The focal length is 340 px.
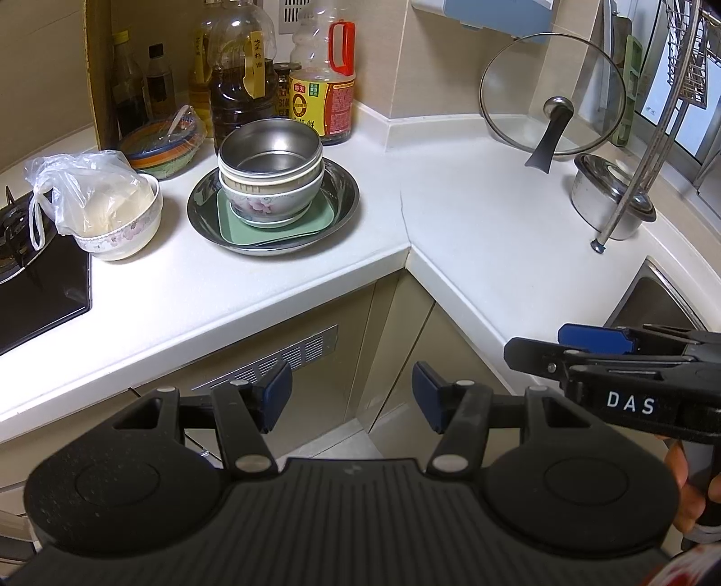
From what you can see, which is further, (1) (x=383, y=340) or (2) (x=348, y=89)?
(1) (x=383, y=340)

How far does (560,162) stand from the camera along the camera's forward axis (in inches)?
26.00

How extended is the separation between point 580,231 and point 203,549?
0.623 meters

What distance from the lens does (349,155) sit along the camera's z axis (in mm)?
532

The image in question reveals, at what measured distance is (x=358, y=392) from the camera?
80.1 cm

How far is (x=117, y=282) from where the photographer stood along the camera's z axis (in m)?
0.324

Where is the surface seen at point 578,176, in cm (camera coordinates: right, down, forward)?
(41.8, -20.4, 49.2)

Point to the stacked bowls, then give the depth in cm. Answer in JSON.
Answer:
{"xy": [270, 180], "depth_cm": 31.4}

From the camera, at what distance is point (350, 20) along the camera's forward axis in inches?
16.00

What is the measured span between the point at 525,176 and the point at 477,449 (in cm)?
65.3

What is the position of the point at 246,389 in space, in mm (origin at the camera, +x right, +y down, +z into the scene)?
(-33, 32, 96)

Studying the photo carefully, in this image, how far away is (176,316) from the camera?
30.4 centimetres

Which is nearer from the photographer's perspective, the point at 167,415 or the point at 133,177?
the point at 167,415

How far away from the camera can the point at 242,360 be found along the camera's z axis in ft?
1.342

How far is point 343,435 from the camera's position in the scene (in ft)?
3.239

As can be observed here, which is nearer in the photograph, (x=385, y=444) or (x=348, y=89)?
(x=348, y=89)

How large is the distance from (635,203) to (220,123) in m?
0.689

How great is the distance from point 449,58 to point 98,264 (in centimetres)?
63.6
